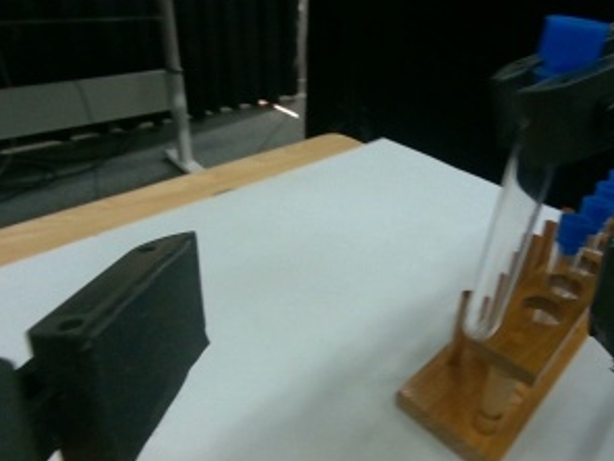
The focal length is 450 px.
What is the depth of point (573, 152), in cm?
13.0
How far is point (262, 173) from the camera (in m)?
0.577
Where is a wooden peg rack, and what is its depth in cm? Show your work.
Location: (471, 395)
Edge pixels: (439, 438), (554, 273)
Size in pixels = √((554 − 439)² + (438 − 273)²) = 201 px
True size ≈ 11.7 cm
Depth = focal length × true size ÷ size in pixels = 450 × 11.7 ÷ 201 = 26.2 cm
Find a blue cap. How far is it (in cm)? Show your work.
Location: (575, 36)
Edge pixels: (541, 45), (600, 53)
Size in pixels = √((600 − 541)² + (53 − 45)²) = 60 px
True size ≈ 1.7 cm
Depth = focal length × true size ÷ size in pixels = 450 × 1.7 ÷ 60 = 12.8 cm
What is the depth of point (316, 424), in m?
0.266
